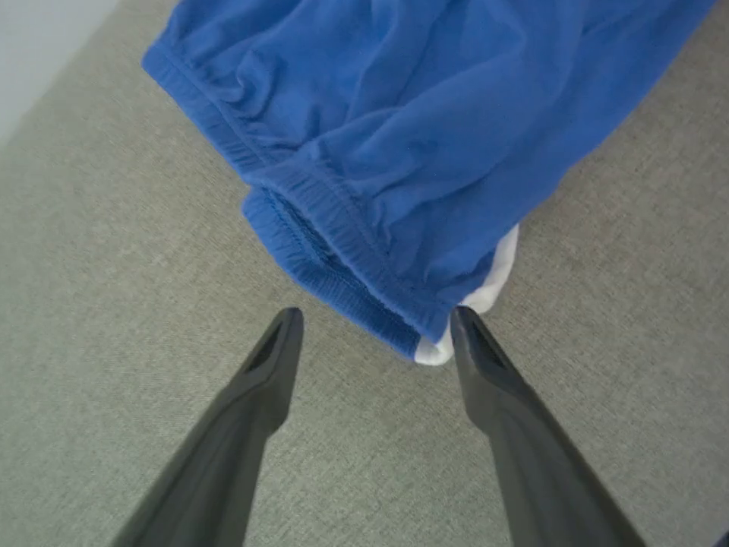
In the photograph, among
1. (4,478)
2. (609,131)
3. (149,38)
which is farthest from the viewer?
(149,38)

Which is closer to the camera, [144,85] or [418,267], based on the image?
[418,267]

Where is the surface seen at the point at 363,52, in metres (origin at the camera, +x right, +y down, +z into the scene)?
(-0.001, -0.096, 0.160)

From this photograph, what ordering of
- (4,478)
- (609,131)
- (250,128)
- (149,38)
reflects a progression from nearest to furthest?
(609,131), (250,128), (4,478), (149,38)

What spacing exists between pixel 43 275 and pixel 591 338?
297mm

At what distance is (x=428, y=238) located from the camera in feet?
0.467

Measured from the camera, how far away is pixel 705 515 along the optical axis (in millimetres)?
143

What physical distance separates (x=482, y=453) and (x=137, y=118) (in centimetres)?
26.1

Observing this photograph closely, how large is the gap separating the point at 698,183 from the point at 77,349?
313mm

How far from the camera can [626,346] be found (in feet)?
0.480

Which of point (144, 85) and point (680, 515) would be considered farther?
point (144, 85)

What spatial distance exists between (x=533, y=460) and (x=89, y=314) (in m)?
0.232

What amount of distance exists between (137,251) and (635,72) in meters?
0.249

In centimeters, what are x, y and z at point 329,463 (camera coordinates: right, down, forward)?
(-1.5, 8.2, 16.6)

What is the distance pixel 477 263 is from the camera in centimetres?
14.6

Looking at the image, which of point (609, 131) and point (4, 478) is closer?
point (609, 131)

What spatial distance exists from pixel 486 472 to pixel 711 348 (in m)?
0.107

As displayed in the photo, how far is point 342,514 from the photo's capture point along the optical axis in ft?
0.535

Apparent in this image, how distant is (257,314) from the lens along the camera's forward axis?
0.180 meters

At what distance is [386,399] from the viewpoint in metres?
0.162

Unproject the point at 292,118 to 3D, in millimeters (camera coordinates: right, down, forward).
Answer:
(-31, -68, 163)

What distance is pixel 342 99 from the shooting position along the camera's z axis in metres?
0.162

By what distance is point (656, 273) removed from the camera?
145mm
